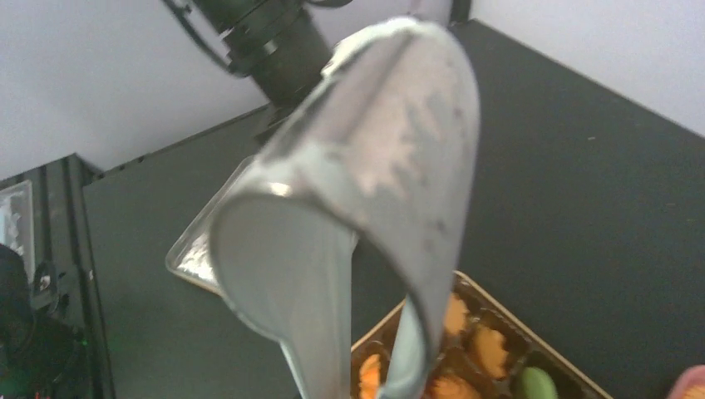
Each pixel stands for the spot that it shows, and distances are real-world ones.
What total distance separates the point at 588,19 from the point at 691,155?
0.247 metres

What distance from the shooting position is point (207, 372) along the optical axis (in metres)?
0.322

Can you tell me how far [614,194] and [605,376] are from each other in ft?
0.694

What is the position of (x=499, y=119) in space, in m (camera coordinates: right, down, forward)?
(0.211, -0.114, 0.501)

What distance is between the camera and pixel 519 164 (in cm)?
44.6

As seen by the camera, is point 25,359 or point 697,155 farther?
point 697,155

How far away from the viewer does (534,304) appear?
0.337 meters

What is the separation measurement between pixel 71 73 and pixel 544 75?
66.9cm

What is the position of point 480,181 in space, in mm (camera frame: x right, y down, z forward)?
(159, -23, 434)

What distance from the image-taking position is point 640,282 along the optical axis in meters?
0.342

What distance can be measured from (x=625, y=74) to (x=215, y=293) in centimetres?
63.5

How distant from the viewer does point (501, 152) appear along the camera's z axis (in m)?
0.461

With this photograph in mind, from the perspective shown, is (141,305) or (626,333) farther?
(141,305)

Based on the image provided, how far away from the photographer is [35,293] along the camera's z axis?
0.373 metres

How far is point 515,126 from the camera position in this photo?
0.489 meters

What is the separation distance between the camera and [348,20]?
0.618 metres

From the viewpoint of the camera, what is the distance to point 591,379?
295mm

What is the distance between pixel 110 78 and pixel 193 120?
12.8cm

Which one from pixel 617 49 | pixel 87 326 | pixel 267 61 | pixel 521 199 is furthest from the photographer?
pixel 617 49

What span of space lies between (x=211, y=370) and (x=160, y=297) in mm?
101

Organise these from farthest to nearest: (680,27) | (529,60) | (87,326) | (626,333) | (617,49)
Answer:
(529,60)
(617,49)
(680,27)
(87,326)
(626,333)

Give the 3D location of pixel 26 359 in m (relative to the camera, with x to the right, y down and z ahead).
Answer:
(-0.251, 0.124, 0.278)

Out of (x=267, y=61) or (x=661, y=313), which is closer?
(x=267, y=61)
